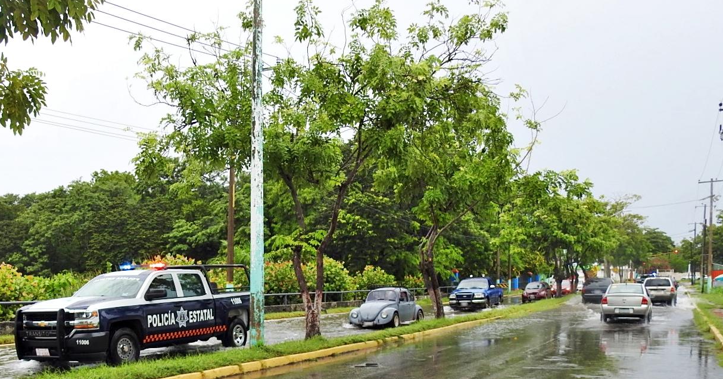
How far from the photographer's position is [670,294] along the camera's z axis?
40643 millimetres

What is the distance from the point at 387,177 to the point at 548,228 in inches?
1271

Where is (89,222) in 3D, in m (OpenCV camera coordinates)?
(-23.73, 2.90, 59.22)

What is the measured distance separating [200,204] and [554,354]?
5000 cm

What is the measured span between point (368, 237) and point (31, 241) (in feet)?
109

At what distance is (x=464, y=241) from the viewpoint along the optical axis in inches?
2241

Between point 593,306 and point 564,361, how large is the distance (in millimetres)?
27569

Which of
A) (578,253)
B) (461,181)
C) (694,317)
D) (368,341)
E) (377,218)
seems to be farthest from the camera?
(578,253)

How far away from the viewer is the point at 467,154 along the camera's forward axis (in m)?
25.1

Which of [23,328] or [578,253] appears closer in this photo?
[23,328]

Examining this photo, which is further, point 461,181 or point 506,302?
point 506,302

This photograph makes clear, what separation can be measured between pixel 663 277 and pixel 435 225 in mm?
23677

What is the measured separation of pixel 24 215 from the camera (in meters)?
64.4

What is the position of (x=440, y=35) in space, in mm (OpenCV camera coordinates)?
(2022, -3957, 17659)

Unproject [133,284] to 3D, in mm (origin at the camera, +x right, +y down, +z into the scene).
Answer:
(-4513, 1870, 13438)

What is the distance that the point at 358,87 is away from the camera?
659 inches

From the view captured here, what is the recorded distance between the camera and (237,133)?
51.4 ft

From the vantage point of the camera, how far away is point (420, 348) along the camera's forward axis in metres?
17.3

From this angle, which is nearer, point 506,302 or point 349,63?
point 349,63

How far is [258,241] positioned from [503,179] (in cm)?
1246

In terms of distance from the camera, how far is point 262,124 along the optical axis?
15.8 meters

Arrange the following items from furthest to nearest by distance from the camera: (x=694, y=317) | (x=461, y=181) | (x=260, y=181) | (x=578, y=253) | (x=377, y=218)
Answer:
(x=578, y=253), (x=377, y=218), (x=694, y=317), (x=461, y=181), (x=260, y=181)

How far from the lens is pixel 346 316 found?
2993 cm
